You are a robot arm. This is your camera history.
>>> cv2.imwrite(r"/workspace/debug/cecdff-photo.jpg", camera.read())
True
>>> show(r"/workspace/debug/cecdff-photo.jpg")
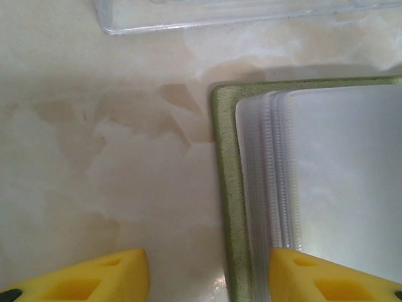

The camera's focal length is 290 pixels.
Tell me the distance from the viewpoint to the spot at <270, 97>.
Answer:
9.4cm.
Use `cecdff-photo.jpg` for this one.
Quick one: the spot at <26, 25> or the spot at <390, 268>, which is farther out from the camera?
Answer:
The spot at <390, 268>.
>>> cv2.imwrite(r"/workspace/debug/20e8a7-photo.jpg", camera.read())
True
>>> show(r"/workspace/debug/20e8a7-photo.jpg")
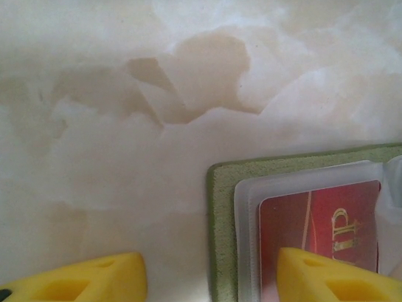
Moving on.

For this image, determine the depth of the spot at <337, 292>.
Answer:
7.0cm.
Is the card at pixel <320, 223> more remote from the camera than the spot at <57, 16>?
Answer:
Yes.
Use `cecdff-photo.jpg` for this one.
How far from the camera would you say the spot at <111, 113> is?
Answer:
8.9cm.
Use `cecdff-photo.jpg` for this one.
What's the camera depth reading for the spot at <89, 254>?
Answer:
8.8cm.
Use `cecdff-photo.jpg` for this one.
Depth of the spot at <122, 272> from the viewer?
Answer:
7.2cm.
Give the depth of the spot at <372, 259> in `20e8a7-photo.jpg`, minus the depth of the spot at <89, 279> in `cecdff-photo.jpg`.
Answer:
4.5cm.
